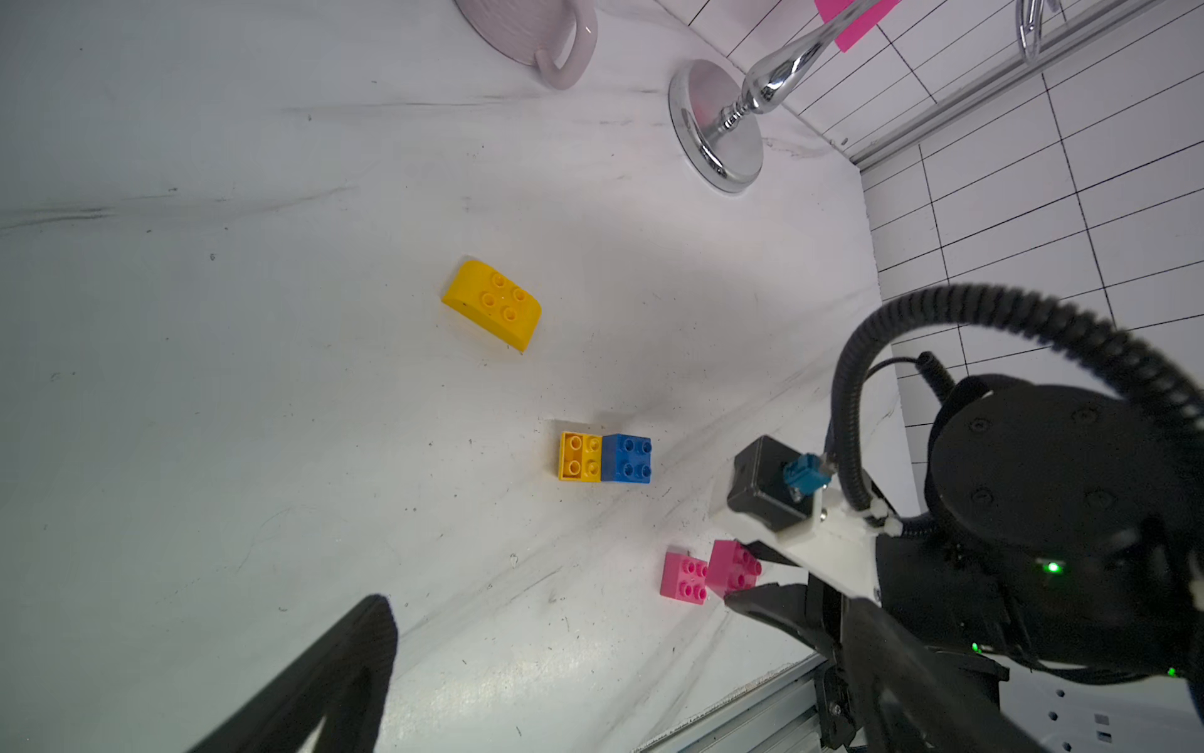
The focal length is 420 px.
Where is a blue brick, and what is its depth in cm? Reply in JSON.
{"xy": [624, 450], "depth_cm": 29.9}
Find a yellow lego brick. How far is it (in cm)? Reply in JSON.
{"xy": [483, 293], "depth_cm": 27.8}
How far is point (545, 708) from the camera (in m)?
0.274
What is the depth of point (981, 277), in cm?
67.7
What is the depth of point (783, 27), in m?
0.564
